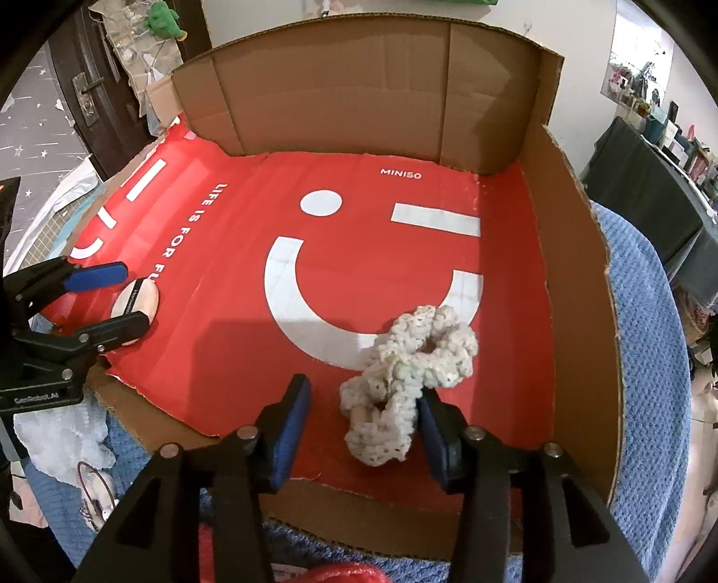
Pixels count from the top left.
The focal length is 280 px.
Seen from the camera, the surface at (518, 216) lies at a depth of 15.8 cm.
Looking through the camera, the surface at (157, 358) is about 13.8 cm away.
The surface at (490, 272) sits 15.6 cm from the camera.
